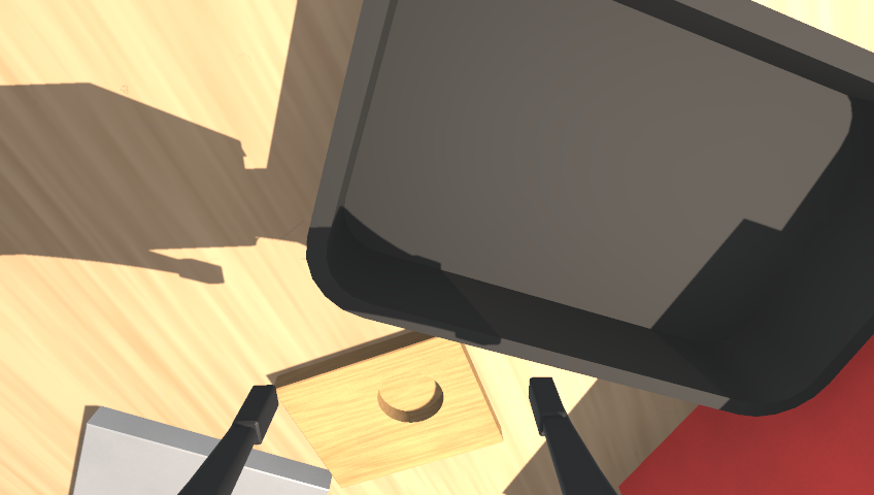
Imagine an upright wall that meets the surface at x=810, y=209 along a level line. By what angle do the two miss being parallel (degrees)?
90
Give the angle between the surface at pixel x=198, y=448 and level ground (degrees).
89
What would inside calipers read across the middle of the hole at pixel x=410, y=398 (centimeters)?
2.6
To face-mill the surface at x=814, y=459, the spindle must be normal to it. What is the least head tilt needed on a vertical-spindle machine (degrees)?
90
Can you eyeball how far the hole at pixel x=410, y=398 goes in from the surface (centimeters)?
0.6
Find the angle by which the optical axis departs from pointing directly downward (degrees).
26
